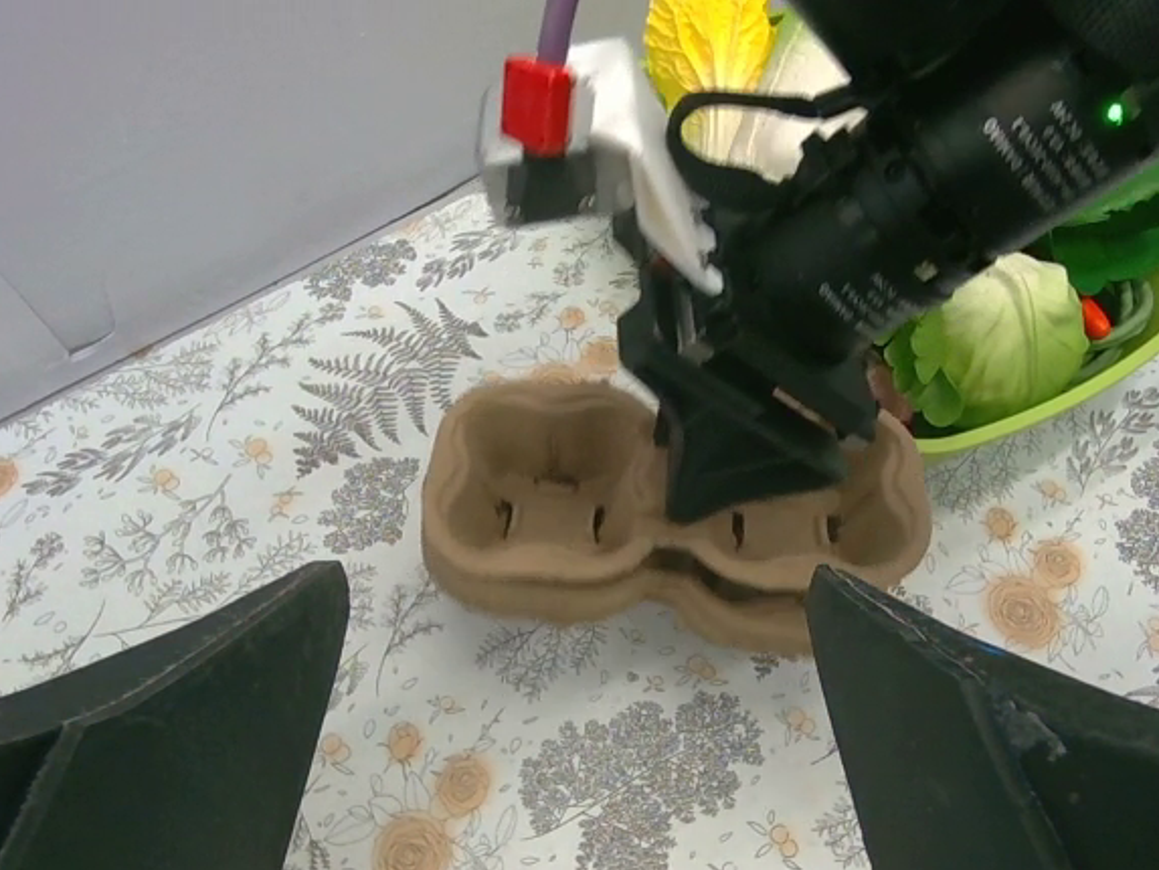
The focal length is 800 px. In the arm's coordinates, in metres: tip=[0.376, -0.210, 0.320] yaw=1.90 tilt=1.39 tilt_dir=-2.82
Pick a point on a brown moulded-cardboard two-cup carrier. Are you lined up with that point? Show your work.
Brown moulded-cardboard two-cup carrier: at (545, 527)
Spot straight below the gripper: (561, 805)
Offset right in the image ≈ -0.012 m
Offset up in the image ≈ 0.115 m
Image right, in the arm's axes = (cos(yaw), sin(yaw)) = (cos(1.90), sin(1.90)) = (-0.323, 0.946)
Image up, in the arm's axes = (-sin(yaw), cos(yaw)) = (-0.946, -0.323)
Move = offset right × image right + offset up × image up = -0.012 × (-0.323, 0.946) + 0.115 × (-0.946, -0.323) = (-0.105, -0.048) m
Target = tip + move = (0.376, -0.210) + (-0.105, -0.048) = (0.271, -0.258) m
Distance to move = √((-0.105)² + (-0.048)²) = 0.115 m
Lined up (within 0.02 m)? 0.115 ≥ 0.02, so no
